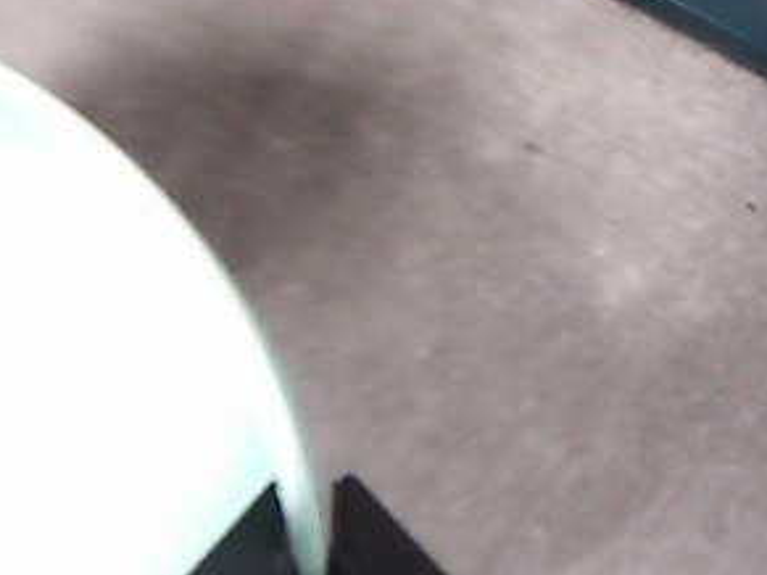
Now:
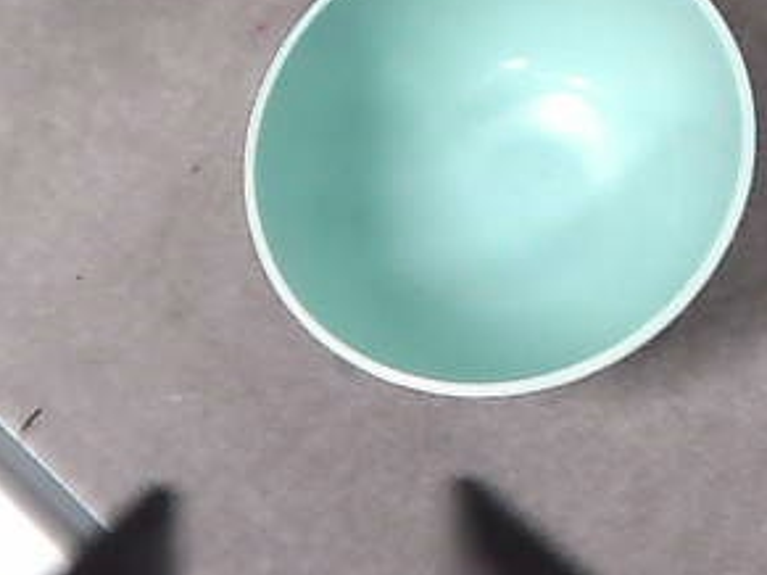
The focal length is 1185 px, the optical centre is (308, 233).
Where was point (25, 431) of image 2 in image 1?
out of view
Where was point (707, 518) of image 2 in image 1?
out of view
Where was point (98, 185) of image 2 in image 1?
out of view
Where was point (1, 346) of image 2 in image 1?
out of view
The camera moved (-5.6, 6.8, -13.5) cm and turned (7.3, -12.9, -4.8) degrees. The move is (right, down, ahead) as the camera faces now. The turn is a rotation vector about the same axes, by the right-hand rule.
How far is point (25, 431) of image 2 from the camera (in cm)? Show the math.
In image 1: out of view, so can't triangulate
Depth by eye ≈ 36.4 cm
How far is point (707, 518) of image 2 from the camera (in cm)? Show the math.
In image 1: out of view, so can't triangulate
Depth by eye ≈ 29.2 cm
